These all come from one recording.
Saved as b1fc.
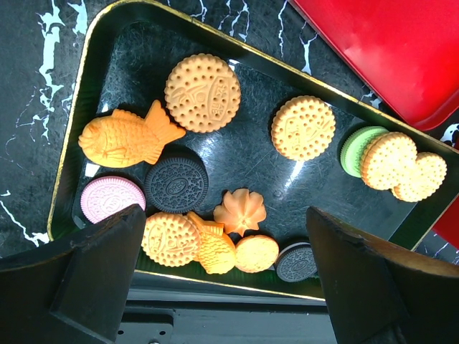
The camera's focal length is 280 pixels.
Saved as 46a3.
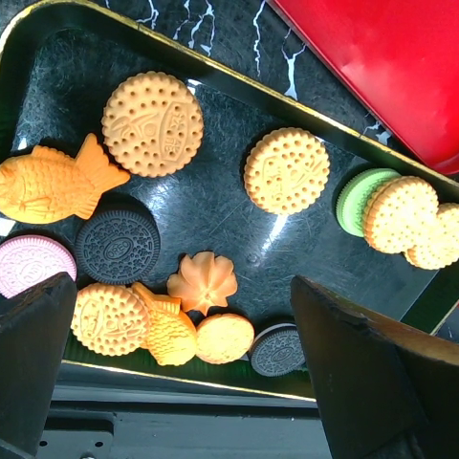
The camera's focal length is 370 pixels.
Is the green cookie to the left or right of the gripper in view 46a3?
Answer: right
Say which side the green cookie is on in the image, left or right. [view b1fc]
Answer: right
